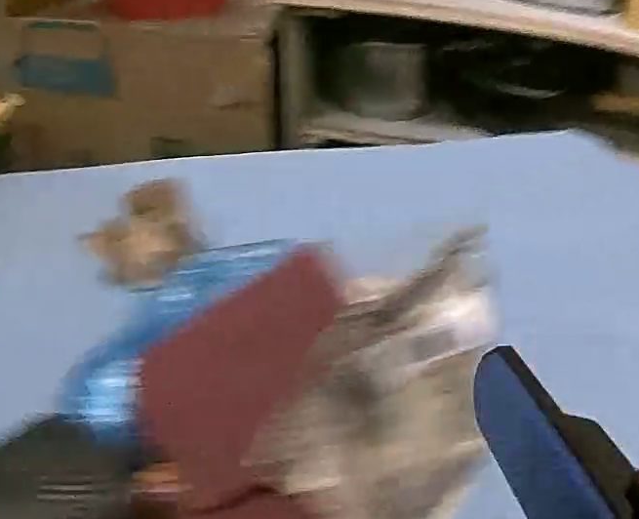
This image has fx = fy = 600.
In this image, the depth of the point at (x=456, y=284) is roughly 18.0 centimeters.
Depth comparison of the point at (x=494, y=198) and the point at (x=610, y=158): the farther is the point at (x=610, y=158).
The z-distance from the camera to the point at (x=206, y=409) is 19.9 centimeters.
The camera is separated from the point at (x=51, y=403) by 26.1 centimeters.
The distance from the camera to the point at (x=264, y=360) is 20.0 centimeters.
